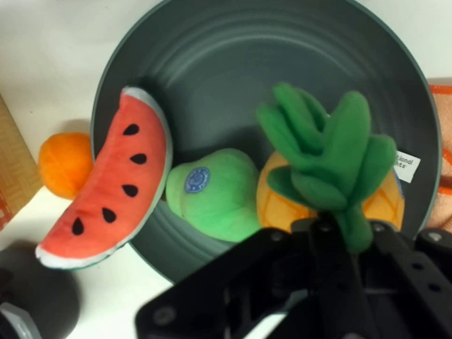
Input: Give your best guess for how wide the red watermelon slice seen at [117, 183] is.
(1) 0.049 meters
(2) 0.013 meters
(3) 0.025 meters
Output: (1)
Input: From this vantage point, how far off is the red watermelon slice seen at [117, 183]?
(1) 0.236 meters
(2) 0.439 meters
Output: (1)
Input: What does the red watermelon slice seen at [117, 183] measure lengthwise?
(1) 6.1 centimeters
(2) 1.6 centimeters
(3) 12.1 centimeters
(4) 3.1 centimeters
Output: (3)
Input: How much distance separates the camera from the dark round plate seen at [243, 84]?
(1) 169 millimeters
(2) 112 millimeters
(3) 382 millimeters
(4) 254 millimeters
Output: (4)
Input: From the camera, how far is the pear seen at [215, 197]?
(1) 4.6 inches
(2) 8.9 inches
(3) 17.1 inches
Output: (2)
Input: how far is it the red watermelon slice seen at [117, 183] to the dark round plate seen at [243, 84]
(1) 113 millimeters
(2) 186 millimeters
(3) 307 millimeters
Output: (1)
